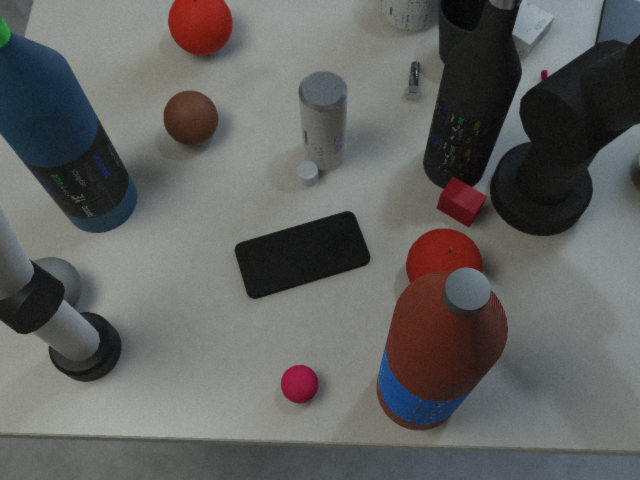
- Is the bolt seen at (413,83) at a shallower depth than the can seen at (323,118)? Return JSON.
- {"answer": false}
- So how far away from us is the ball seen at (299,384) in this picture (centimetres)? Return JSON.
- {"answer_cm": 70.9}
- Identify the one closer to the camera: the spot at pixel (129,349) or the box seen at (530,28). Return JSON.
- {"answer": "spot at pixel (129,349)"}
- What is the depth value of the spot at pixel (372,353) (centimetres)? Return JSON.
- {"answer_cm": 76.1}
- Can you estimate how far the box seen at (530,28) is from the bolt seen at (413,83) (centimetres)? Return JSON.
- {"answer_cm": 17.2}
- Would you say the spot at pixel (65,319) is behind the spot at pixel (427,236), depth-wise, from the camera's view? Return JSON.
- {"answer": false}
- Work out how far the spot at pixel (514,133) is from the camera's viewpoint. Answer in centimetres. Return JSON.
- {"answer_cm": 87.4}
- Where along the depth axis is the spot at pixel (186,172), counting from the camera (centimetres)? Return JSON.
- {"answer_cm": 86.0}
